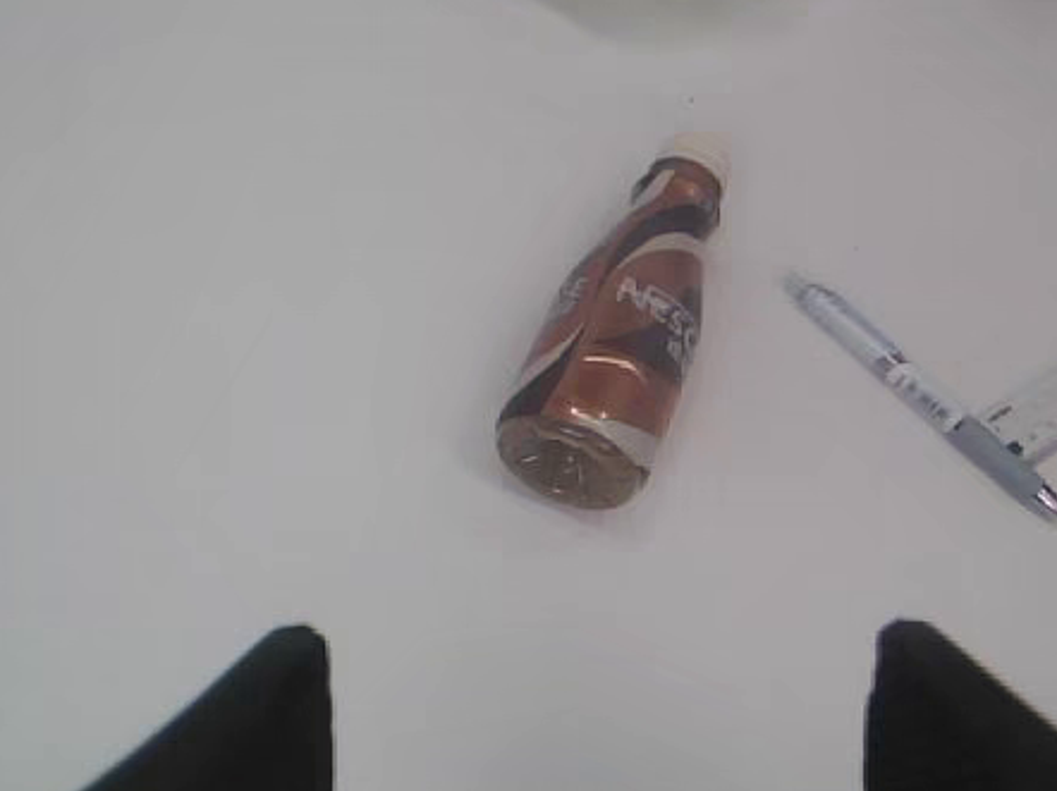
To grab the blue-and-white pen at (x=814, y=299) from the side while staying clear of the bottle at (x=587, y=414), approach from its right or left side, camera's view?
right

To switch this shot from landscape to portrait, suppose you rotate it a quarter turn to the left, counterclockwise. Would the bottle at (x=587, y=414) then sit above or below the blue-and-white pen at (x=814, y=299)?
below

